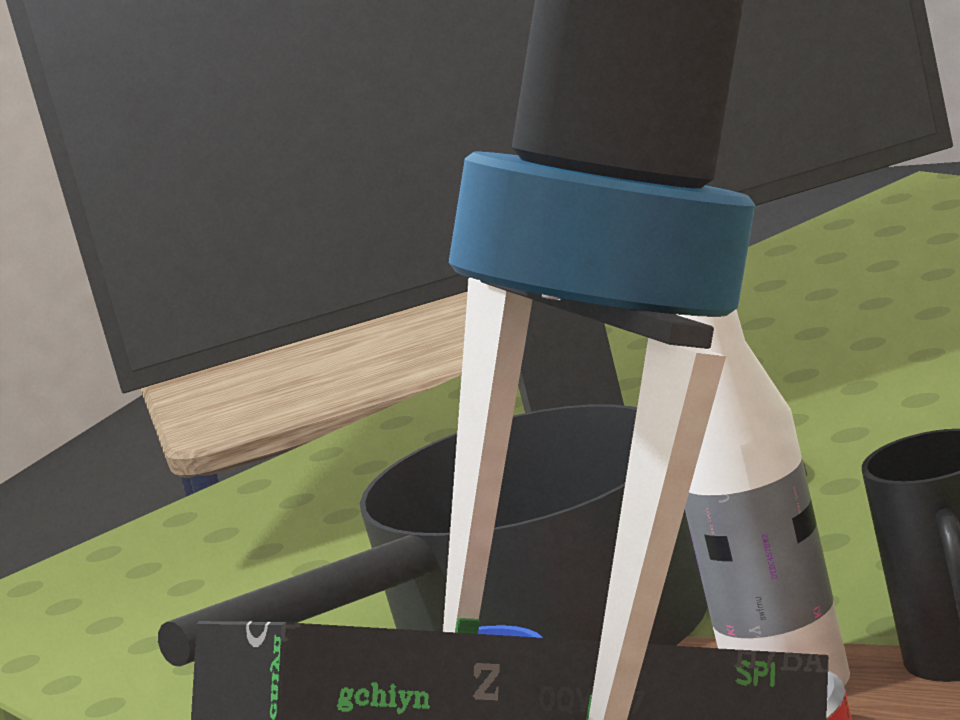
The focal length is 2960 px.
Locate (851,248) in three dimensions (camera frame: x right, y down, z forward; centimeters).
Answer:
(26.5, -8.0, 211.3)

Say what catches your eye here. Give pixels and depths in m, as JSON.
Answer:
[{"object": "bottle", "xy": [758, 517], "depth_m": 1.392}]

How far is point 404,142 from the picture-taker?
5.501ft

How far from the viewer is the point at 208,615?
1388 millimetres

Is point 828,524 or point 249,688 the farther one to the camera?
point 828,524

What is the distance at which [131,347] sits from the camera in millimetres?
1673

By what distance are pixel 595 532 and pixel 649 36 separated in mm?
748

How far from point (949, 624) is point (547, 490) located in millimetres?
312

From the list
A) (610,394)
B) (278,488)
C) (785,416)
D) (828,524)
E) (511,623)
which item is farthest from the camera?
(278,488)

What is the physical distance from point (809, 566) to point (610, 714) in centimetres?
66.4

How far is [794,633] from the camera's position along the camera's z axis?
55.54 inches

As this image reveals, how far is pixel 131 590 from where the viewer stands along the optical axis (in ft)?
5.927

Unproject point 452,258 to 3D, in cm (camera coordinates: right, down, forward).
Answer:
(-0.7, -2.7, 78.2)

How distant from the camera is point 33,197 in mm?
4703

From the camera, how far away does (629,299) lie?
0.753 m

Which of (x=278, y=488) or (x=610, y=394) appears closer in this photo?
(x=610, y=394)

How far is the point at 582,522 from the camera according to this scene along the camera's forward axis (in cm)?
148.1

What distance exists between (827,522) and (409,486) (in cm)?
23.3
